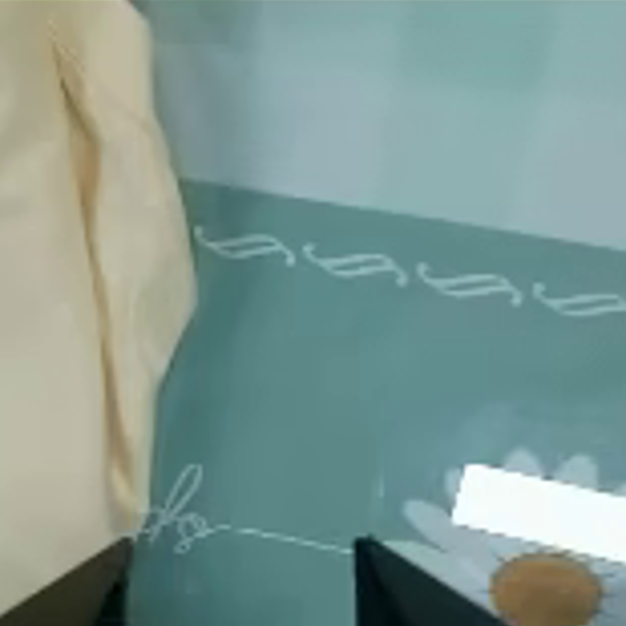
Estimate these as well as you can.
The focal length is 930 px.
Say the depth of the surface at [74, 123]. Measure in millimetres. 296 mm
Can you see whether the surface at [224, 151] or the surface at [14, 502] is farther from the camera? The surface at [14, 502]
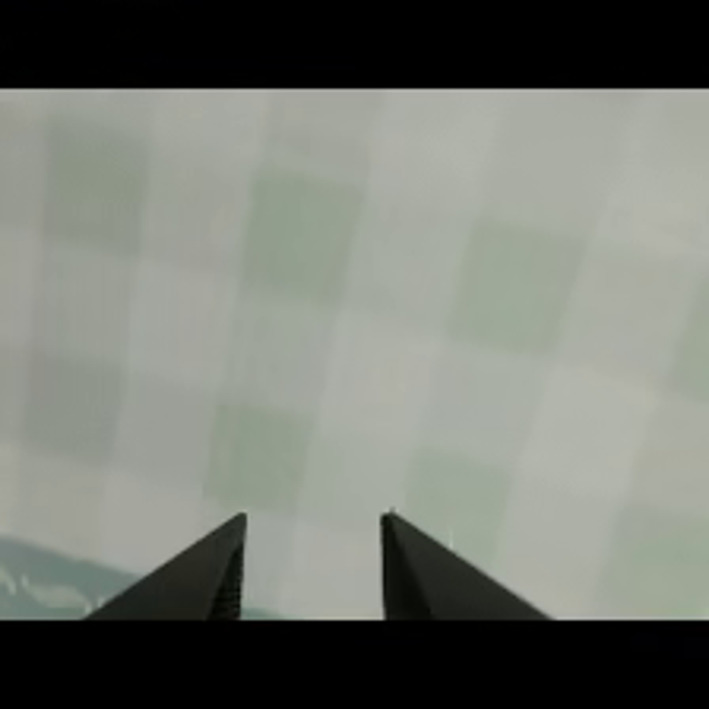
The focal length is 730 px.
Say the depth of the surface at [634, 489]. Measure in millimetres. 271 mm
